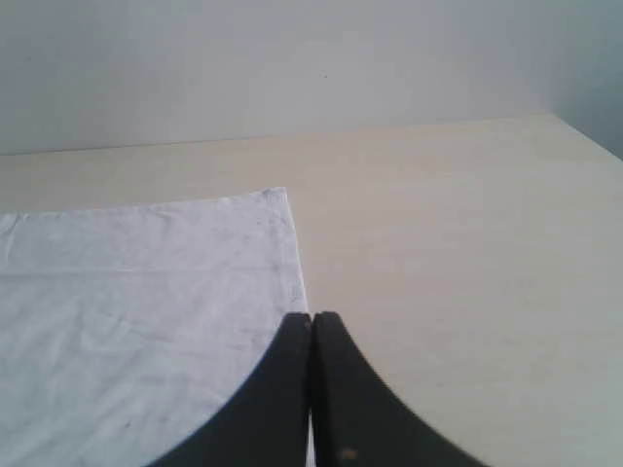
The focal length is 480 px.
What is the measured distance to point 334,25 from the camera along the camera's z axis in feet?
1.95

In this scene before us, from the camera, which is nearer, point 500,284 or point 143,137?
point 500,284

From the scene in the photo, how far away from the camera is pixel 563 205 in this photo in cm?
50.5

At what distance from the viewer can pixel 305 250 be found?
0.45m

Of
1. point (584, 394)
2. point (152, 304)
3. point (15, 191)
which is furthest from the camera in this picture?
point (15, 191)

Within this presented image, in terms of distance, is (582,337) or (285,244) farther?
(285,244)

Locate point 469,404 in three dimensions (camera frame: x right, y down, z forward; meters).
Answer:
(0.103, 0.122, 0.311)

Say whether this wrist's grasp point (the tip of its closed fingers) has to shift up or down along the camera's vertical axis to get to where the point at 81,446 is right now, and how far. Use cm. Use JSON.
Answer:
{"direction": "down", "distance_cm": 10.8}

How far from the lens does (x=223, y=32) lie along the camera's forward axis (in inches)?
23.04

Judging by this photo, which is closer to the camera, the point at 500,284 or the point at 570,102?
the point at 500,284

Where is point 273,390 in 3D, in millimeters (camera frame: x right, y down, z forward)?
(-6, 29, 81)

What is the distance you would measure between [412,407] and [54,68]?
562 millimetres

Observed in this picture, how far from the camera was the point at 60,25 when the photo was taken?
56.4 centimetres

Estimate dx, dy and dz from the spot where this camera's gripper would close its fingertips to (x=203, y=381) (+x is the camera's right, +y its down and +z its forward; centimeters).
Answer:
(-7.1, 8.2, 20.9)

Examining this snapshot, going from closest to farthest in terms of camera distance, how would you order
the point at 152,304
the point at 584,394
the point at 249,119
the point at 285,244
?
the point at 584,394 < the point at 152,304 < the point at 285,244 < the point at 249,119

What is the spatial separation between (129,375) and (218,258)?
13.5cm

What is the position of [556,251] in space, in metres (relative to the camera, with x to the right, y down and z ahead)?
(0.225, 0.033, 0.441)

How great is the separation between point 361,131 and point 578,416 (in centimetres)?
46.4

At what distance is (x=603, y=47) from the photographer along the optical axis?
0.65 metres

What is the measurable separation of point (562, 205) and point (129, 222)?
450mm

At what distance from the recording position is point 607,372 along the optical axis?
32.9cm

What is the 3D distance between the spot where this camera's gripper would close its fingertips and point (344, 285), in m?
0.29

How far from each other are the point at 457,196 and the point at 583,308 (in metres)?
0.18

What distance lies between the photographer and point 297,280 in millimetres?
414

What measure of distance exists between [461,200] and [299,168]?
0.646 ft

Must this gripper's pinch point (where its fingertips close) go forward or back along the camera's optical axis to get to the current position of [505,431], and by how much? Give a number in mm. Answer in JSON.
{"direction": "forward", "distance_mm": 174}

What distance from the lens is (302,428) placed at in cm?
7.1
